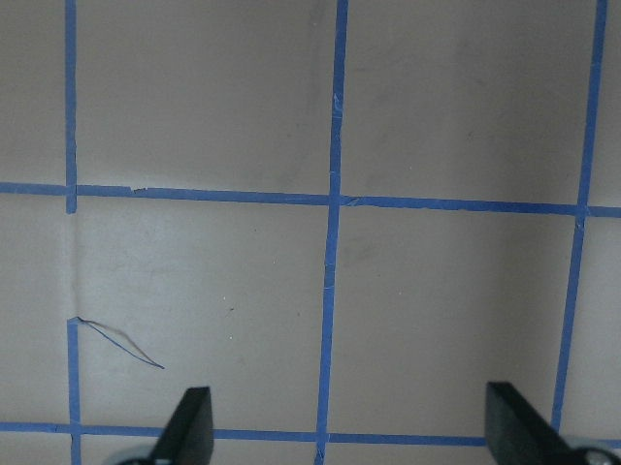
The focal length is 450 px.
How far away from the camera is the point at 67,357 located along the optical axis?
44.3cm

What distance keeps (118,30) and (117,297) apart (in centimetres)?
24.8

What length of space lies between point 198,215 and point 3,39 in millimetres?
234

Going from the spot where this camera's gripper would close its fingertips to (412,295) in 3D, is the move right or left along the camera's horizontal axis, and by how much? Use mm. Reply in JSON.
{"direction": "right", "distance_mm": 86}

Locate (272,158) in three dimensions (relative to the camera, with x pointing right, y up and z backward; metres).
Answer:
(-0.038, 0.069, -0.421)

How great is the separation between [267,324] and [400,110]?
24.0cm

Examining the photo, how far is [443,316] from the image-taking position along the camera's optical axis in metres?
0.444

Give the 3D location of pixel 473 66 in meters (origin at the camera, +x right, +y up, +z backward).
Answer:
(0.148, 0.153, -0.414)

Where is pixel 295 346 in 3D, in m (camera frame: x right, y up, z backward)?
(-0.017, -0.112, -0.445)

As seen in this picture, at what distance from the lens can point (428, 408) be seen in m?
0.456

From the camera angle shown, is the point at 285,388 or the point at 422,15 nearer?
the point at 422,15

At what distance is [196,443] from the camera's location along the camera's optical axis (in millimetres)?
126

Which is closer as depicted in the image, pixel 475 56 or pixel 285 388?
pixel 475 56

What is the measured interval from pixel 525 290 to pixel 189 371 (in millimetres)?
340

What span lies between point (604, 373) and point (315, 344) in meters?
0.294

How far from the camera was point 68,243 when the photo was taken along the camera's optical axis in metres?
0.428

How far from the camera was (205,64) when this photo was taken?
1.343 ft

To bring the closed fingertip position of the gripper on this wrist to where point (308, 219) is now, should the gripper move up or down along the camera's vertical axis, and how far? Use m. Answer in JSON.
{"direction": "up", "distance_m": 0.070}

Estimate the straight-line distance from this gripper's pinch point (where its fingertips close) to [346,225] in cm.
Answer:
27.9

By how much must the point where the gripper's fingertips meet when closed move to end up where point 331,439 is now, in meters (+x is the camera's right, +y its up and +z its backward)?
(0.007, -0.153, -0.299)

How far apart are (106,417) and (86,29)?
371 millimetres

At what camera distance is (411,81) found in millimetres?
415

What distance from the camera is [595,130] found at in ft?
1.390

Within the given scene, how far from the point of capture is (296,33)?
40.7 centimetres
